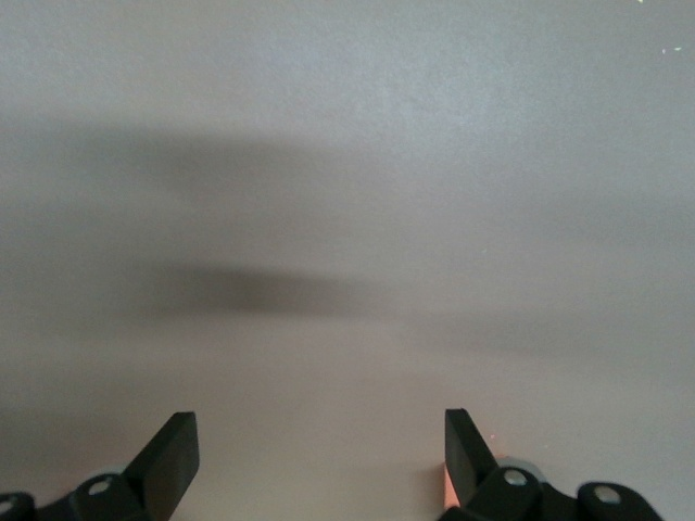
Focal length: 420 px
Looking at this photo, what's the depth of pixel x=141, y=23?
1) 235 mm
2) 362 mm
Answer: 1
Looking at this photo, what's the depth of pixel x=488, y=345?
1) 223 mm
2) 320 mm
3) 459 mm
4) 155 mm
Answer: 2
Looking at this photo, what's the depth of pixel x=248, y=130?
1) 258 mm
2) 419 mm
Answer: 1
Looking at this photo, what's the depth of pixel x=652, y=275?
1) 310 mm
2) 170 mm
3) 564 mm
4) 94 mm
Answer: 1
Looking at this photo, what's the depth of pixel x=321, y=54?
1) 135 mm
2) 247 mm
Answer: 2
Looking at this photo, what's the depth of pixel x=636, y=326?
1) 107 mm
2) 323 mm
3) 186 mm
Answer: 2
